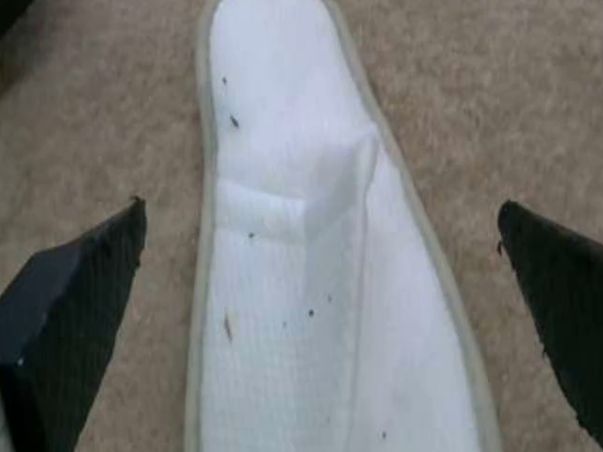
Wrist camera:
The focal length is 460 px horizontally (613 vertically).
How far off is the surface at (176, 46) from the surface at (597, 64)? Reply in plain English.
Answer: About 229 mm apart.
How far off is the surface at (417, 171) from the surface at (280, 195)? Reply in plain English.
Answer: About 69 mm apart.
How far off is the surface at (557, 203) from the surface at (597, 46)? Reply in plain English.
Answer: About 85 mm apart.
depth from camera for the surface at (18, 197)
Reply in plain English.
Answer: I'd say 220 mm.
How far off is the surface at (597, 64) from whoever took this picture? Reply in plain English.
Answer: 236 mm or so.
From the camera's point of view, which is nearer: the surface at (176, 46) or the surface at (417, 171)? Reply in plain English.
Answer: The nearer one is the surface at (417, 171).
What distance is the surface at (597, 46) from the camera at? Reply in plain English.
Answer: Around 242 mm.
